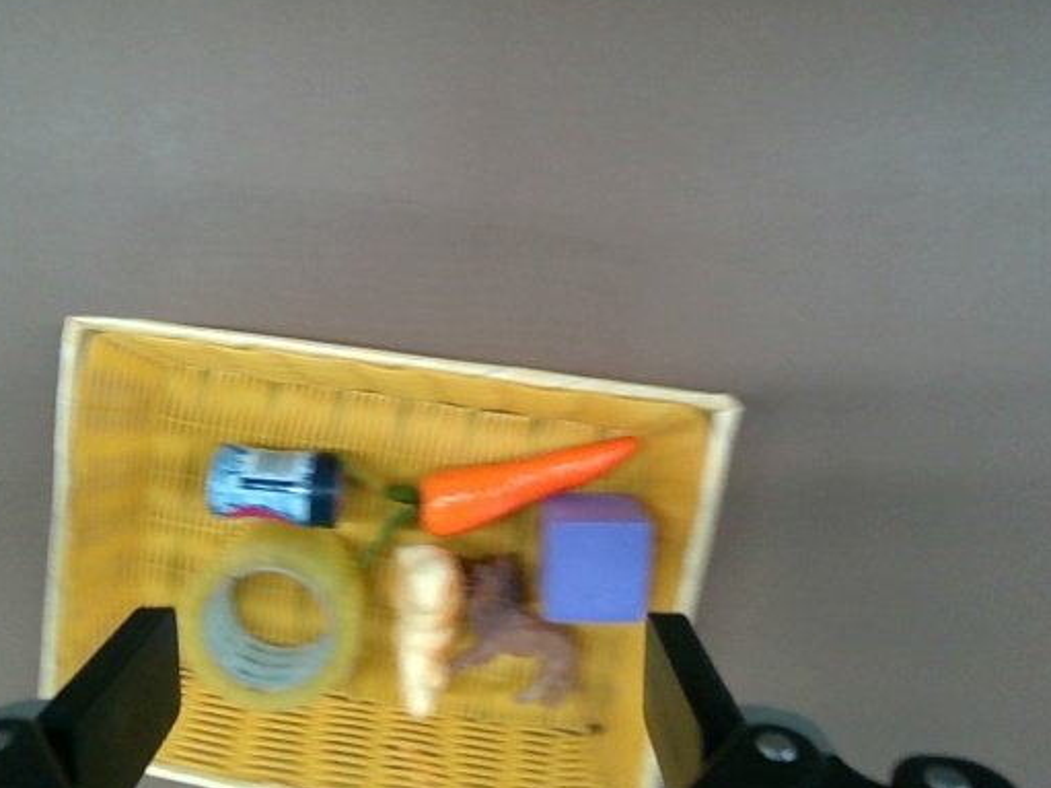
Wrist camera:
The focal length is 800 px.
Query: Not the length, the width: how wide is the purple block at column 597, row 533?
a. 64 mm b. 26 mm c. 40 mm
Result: a
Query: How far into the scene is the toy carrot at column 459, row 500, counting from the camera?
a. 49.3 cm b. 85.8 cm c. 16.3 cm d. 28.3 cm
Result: a
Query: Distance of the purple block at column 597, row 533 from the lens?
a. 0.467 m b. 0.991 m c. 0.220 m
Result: a
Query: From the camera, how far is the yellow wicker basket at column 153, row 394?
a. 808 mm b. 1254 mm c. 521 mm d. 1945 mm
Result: c
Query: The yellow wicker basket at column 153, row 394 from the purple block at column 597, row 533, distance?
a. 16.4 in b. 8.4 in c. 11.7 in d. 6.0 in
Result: c
